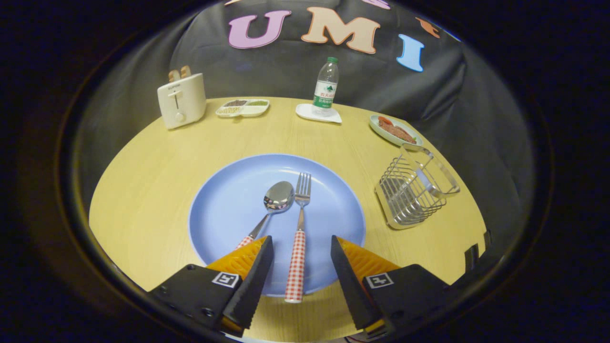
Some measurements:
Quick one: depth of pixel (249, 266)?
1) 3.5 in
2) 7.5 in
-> 1) 3.5 in
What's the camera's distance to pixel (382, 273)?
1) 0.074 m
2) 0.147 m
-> 1) 0.074 m
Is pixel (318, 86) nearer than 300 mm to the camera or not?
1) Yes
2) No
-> 2) No
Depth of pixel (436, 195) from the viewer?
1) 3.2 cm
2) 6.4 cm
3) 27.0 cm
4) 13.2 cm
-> 4) 13.2 cm
